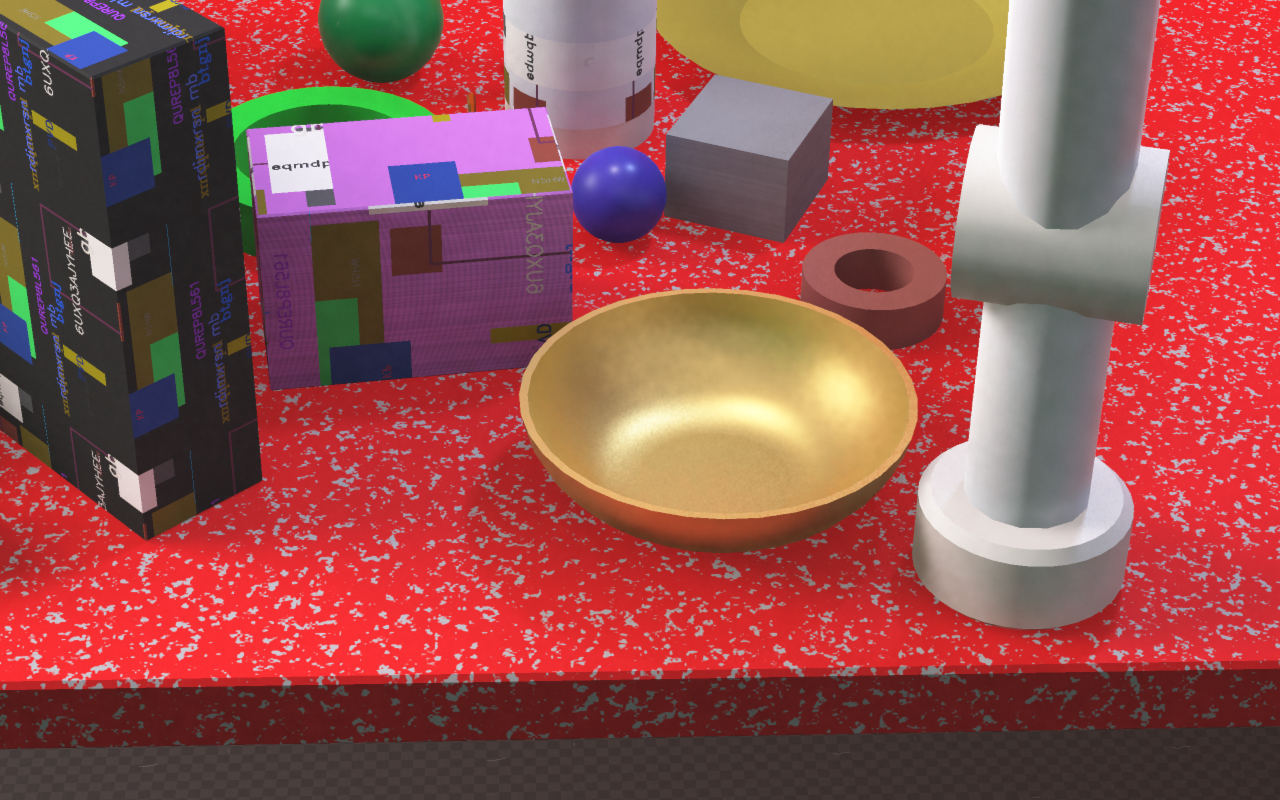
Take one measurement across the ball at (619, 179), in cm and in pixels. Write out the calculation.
Actual size ≈ 3.9 cm
Opposite edges: (619, 146), (619, 242)
Apparent size = 242 - 146 = 96 px
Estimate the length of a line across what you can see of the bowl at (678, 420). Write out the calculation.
Actual size ≈ 13.8 cm
Opposite edges: (523, 420), (916, 420)
Apparent size = 916 - 523 = 393 px
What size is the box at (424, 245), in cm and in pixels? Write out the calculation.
Actual size ≈ 11.7 cm
Opposite edges: (257, 259), (572, 234)
Apparent size = sqrt((572 - 257)^2 + (259 - 234)^2) = 316 px
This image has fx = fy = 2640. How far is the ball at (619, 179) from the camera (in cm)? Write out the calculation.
Distance = focal length * actual size / apparent size = 2640 * 3.9 / 96 = 107.2 cm
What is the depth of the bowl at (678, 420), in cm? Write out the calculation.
Distance = focal length * actual size / apparent size = 2640 * 13.8 / 393 = 92.7 cm
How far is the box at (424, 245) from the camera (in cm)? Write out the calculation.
Distance = focal length * actual size / apparent size = 2640 * 11.7 / 316 = 97.7 cm
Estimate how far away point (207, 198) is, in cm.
87.9
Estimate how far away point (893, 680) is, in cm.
88.2
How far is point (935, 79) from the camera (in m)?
1.208
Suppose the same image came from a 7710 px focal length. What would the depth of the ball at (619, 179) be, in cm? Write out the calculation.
Distance = focal length * actual size / apparent size = 7710 * 3.9 / 96 = 313.2 cm
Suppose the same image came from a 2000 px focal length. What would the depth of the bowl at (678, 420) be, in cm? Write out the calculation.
Distance = focal length * actual size / apparent size = 2000 * 13.8 / 393 = 70.2 cm
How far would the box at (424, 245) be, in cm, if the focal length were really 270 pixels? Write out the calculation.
Distance = focal length * actual size / apparent size = 270 * 11.7 / 316 = 10.0 cm
